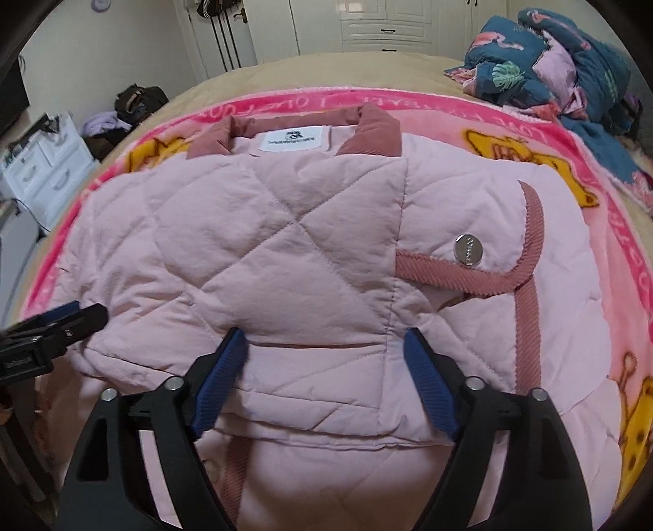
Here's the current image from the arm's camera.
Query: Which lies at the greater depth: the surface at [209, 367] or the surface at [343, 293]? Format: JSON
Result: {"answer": "surface at [343, 293]"}
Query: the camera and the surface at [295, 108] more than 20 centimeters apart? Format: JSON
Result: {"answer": true}
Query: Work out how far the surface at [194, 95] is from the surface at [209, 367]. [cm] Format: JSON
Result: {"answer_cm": 110.6}
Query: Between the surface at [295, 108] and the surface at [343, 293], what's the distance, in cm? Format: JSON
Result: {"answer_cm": 40.2}
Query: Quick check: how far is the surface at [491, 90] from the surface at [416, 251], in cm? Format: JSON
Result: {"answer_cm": 62.3}
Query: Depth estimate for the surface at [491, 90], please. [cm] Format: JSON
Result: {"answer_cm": 38.1}
